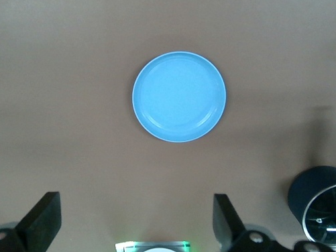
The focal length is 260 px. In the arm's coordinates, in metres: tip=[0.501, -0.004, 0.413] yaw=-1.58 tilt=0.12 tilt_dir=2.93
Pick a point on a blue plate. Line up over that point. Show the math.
Blue plate: at (179, 96)
Spot straight below the gripper: (154, 88)
Gap right in the image ≈ 0.055 m
Gap up in the image ≈ -0.019 m
Image right, in the arm's axes = (cos(yaw), sin(yaw)) = (cos(-1.58), sin(-1.58)) = (-0.009, -1.000)
Image up, in the arm's axes = (-sin(yaw), cos(yaw)) = (1.000, -0.009)
Move = gap right * image right + gap up * image up = 0.055 * (-0.009, -1.000) + (-0.019) * (1.000, -0.009) = (-0.019, -0.055) m
Target = tip + move = (0.501, -0.004) + (-0.019, -0.055) = (0.482, -0.059) m
Length of the move = sqrt((-0.019)^2 + (-0.055)^2) = 0.058 m
Lined up already (within 0.02 m)? 0.058 >= 0.02, so no
